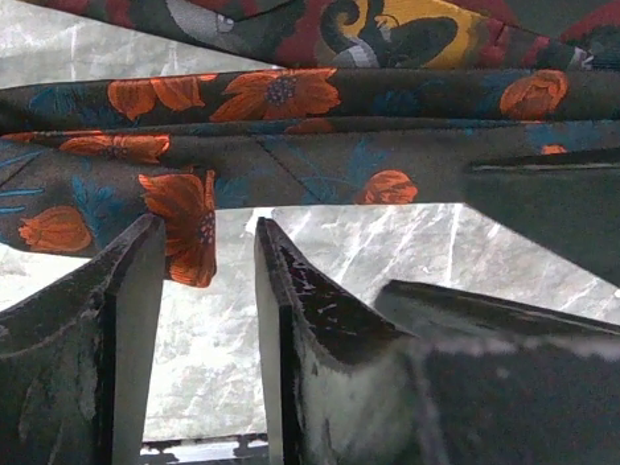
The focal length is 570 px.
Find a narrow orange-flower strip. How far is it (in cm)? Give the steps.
Location: (276, 95)
Opposite edges: (233, 96), (338, 92)
Span in the image = sqrt((338 - 233)^2 + (96 - 92)^2) = 105 px
Actual span: about 3.6 cm
Distance = focal length * actual span / span in the image = 570 * 3.6 / 105 = 19.5 cm
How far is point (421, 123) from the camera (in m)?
0.197
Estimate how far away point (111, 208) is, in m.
0.151
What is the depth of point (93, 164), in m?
0.148
